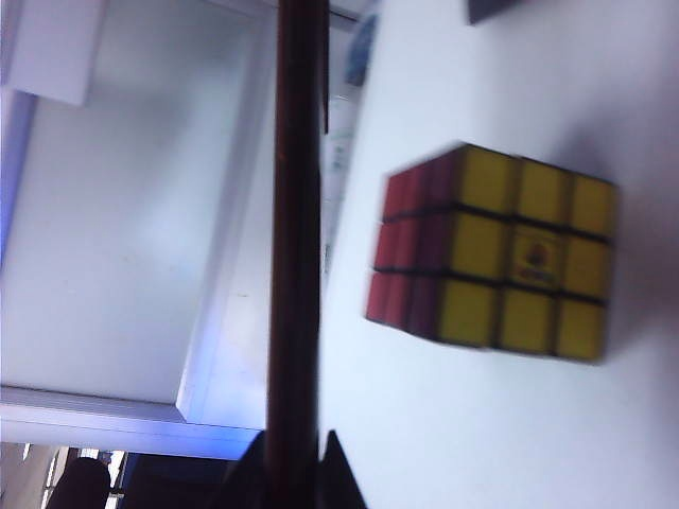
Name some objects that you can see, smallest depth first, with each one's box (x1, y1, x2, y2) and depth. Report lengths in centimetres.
1. dark object: [264, 0, 328, 509], 8.4 cm
2. rubik's cube: [366, 145, 616, 361], 13.7 cm
3. white framed panel: [0, 1, 276, 459], 58.3 cm
4. dark object: [346, 14, 378, 87], 62.9 cm
5. dark object: [47, 458, 110, 509], 127.9 cm

